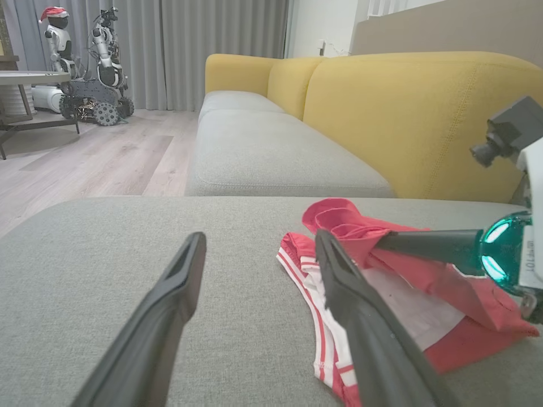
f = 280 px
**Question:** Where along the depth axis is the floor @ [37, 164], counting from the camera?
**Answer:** About 1.507 m.

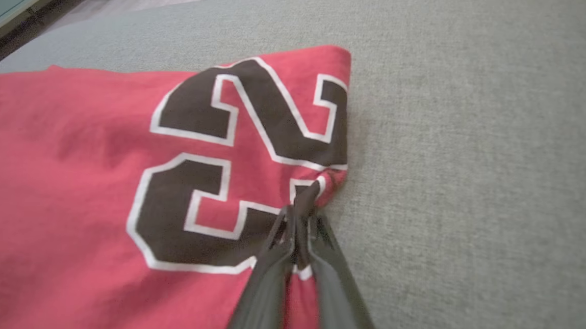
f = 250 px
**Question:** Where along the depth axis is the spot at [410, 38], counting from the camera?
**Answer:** About 0.201 m.

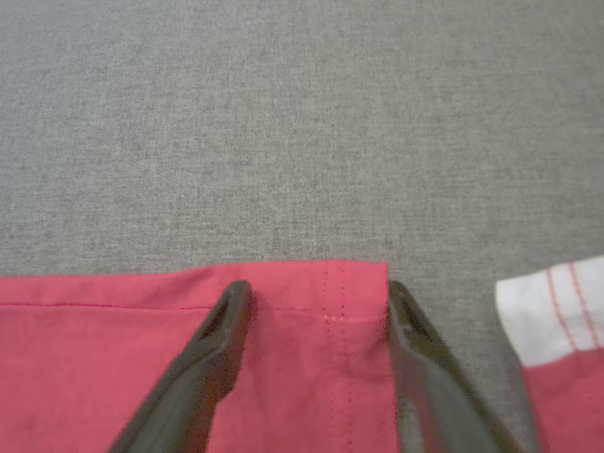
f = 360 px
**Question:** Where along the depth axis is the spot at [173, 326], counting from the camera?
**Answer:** About 0.110 m.

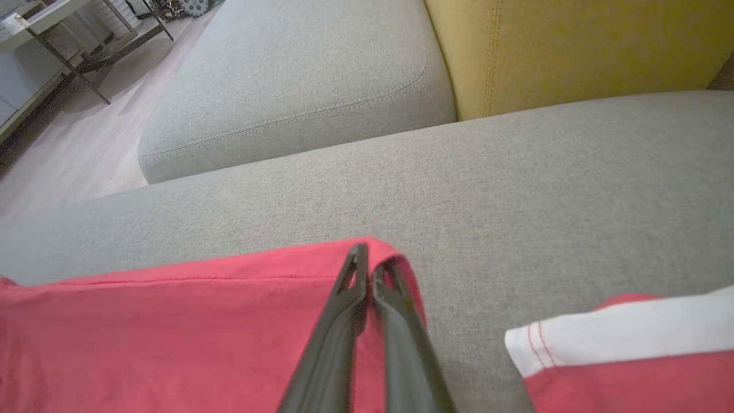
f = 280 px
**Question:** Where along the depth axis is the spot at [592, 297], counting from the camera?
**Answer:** About 0.154 m.

